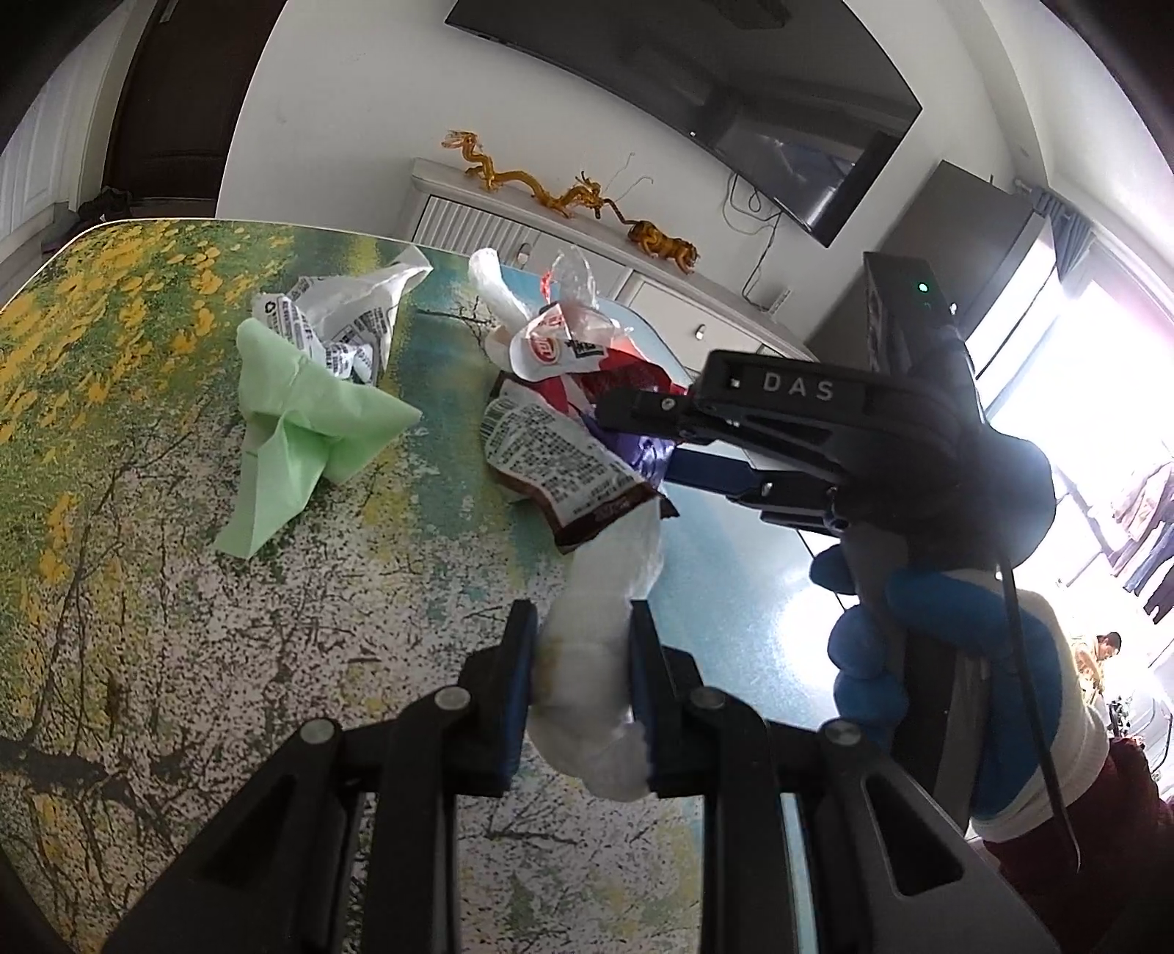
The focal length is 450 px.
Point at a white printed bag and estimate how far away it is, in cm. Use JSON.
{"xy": [338, 323], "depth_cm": 16.2}
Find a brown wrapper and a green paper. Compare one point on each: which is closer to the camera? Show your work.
Brown wrapper: at (566, 470), depth ≈ 17.2 cm
Green paper: at (309, 434), depth ≈ 12.5 cm
Comparison: 12.5 < 17.2
Closer to the camera: green paper
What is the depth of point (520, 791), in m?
0.112
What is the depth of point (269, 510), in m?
0.106
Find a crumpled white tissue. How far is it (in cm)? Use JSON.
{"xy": [599, 646], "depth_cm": 10.2}
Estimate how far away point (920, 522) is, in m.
0.109
